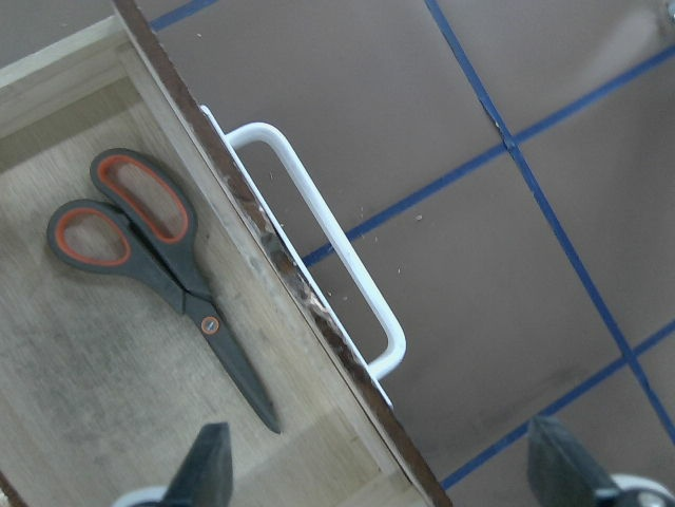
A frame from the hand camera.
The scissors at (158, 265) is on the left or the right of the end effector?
left
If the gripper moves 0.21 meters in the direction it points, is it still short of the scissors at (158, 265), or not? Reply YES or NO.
NO
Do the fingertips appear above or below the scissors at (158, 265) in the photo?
below
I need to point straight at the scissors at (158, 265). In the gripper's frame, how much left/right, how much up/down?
left 12.0 centimeters, then up 3.8 centimeters
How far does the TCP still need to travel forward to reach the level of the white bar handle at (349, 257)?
approx. 13.4 centimeters
